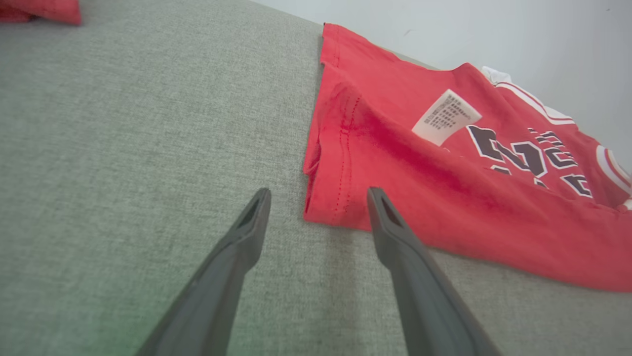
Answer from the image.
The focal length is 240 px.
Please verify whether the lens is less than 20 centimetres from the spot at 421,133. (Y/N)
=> Y
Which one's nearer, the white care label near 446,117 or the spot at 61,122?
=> the spot at 61,122
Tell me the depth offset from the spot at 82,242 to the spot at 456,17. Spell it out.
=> thirty-seven centimetres
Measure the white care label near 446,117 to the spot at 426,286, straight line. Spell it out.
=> twelve centimetres
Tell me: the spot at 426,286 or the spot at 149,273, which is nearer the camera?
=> the spot at 426,286
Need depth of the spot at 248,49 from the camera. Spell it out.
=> nineteen centimetres
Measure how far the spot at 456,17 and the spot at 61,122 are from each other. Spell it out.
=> sixty-two centimetres
